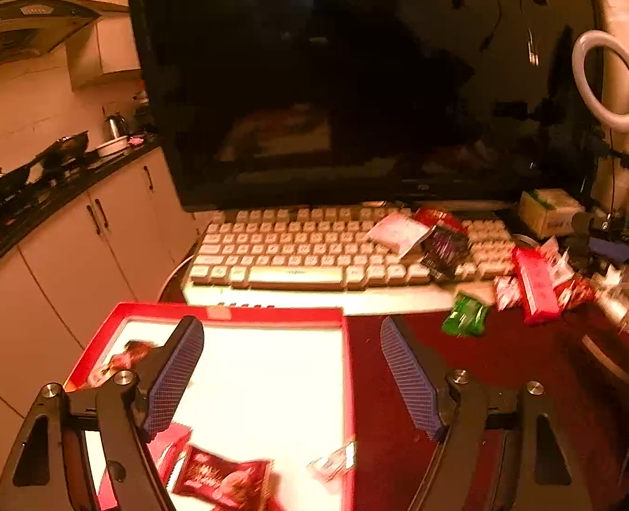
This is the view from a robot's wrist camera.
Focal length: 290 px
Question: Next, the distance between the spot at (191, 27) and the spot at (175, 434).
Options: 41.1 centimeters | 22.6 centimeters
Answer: 41.1 centimeters

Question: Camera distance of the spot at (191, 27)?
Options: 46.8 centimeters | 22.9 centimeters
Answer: 22.9 centimeters

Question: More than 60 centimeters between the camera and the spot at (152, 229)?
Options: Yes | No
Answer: Yes

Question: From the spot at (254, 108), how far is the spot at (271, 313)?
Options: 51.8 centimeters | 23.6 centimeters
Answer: 23.6 centimeters

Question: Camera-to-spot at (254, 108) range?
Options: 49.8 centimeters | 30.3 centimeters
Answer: 30.3 centimeters

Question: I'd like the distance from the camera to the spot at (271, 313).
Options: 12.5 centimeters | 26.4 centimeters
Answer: 26.4 centimeters

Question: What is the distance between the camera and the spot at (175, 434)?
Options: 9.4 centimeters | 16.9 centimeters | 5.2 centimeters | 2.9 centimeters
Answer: 16.9 centimeters

